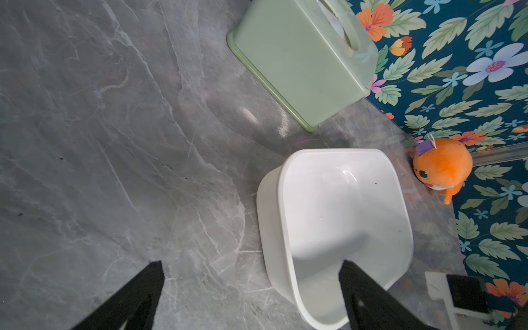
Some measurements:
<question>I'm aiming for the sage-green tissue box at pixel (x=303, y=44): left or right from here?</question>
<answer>right</answer>
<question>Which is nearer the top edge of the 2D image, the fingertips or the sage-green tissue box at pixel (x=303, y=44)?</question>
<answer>the sage-green tissue box at pixel (x=303, y=44)</answer>
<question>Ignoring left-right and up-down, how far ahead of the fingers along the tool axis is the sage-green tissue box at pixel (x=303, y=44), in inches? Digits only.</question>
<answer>7.6</answer>
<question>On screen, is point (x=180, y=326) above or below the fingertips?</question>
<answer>below</answer>
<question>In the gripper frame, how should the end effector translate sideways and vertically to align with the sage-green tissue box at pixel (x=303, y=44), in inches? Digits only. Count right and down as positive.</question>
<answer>[2.2, -4.4]</answer>
